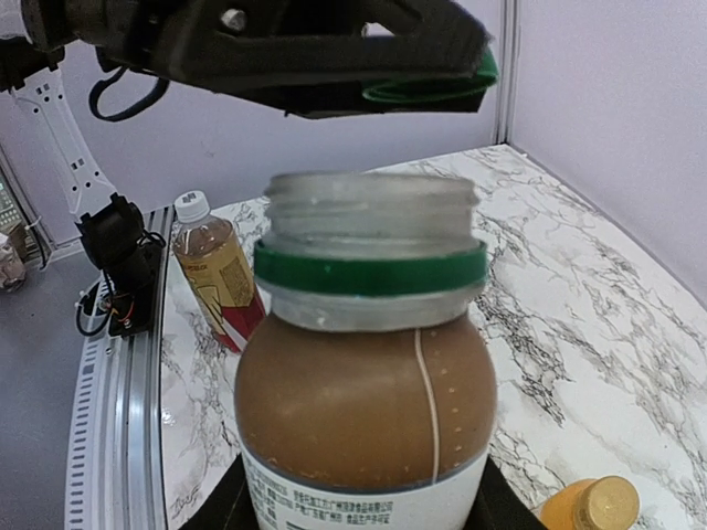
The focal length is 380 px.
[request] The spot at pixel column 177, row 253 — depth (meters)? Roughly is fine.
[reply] Estimated at 0.34 m.
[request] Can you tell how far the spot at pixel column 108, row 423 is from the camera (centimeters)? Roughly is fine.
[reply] Approximately 35 cm.
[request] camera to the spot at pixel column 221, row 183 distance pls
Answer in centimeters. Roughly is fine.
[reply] Its depth is about 69 cm.
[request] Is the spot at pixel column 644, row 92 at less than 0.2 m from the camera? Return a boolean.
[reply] false
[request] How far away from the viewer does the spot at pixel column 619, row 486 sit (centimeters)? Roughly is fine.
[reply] The camera is 16 cm from the spot at pixel column 619, row 486.
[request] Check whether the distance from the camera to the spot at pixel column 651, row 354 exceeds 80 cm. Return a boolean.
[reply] false
